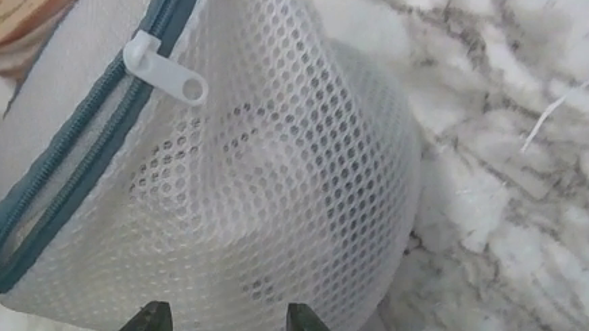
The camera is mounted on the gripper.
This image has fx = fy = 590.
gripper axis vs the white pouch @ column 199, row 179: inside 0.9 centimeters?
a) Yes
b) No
b) No
